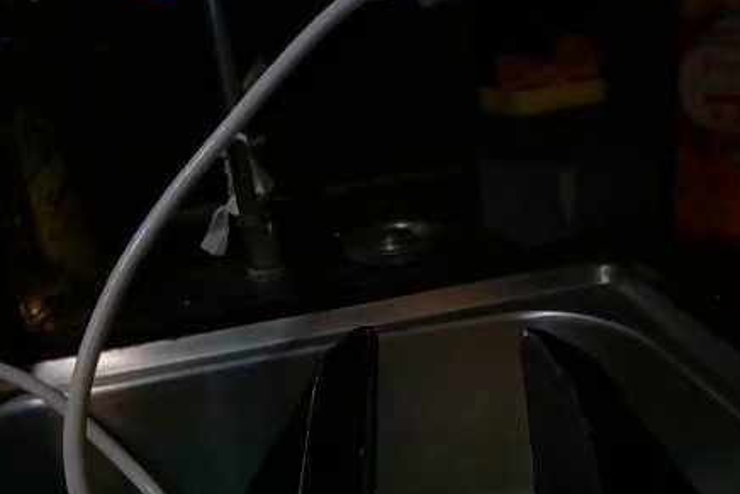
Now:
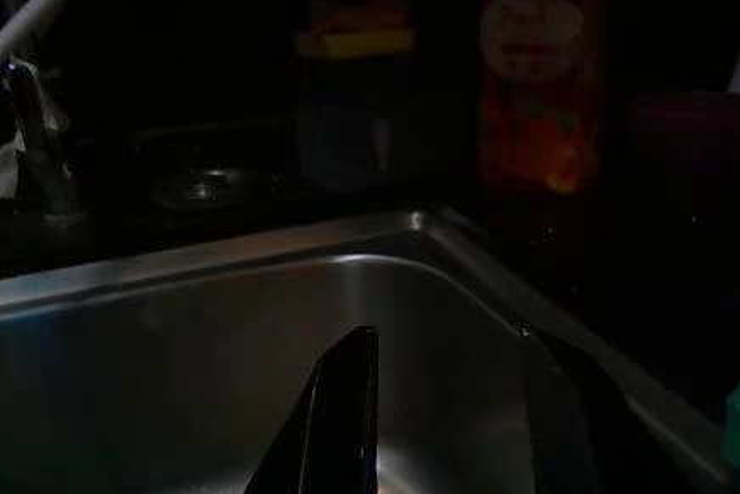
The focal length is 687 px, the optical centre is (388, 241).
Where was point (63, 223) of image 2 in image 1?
[264, 277]
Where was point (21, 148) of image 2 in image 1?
[233, 212]
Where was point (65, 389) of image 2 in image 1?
[267, 435]
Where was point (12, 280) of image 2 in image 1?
[224, 333]
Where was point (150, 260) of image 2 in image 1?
[345, 315]
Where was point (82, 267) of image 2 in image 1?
[284, 321]
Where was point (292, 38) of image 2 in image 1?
[476, 91]
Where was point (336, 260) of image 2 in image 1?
[524, 316]
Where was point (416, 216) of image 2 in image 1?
[605, 269]
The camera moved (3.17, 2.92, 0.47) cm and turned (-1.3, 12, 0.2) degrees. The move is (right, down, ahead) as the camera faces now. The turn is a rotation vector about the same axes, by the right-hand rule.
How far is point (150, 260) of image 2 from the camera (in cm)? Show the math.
Same point in image 1: (345, 315)
Lens distortion: small
With the camera's turn undone = (345, 315) rotated by (1.3, -12, -0.2) degrees = (197, 302)
Shift in x = 197 - 150 = 47 px
Pixels from centre = 197 - 388 = -191 px
Depth = (focal length · move right - pixels from centre · move ahead) / shift = (687 · 3.17 - (-191) · 0.47) / 47 = (2177.79 - (-89.77)) / 47 = 2267.56 / 47 = 48.2 cm
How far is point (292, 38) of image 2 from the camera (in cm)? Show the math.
Same point in image 1: (476, 91)
Lens distortion: small
With the camera's turn undone = (476, 91) rotated by (1.3, -12, -0.2) degrees = (331, 75)
Shift in x = 331 - 292 = 39 px
Pixels from centre = 331 - 388 = -57 px
Depth = (focal length · move right - pixels from centre · move ahead) / shift = (687 · 3.17 - (-57) · 0.47) / 39 = (2177.79 - (-26.79)) / 39 = 2204.58 / 39 = 56.5 cm
